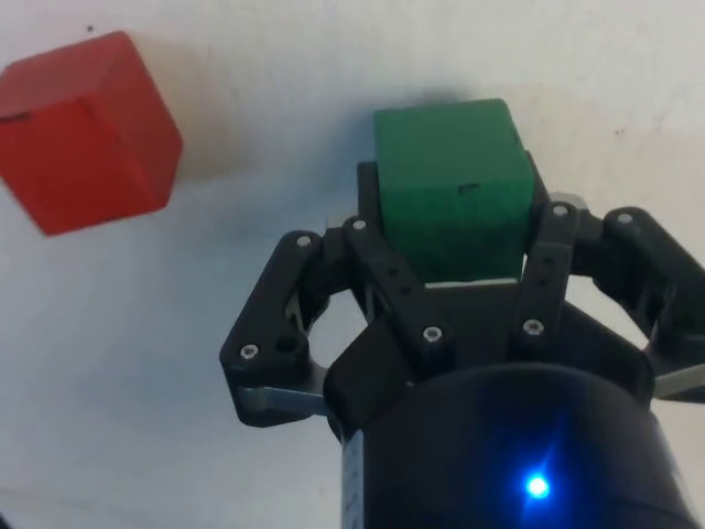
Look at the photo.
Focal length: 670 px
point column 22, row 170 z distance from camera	22.8 centimeters
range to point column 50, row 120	21.5 centimeters
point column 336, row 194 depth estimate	30.2 centimeters
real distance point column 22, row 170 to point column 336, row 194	12.7 centimeters
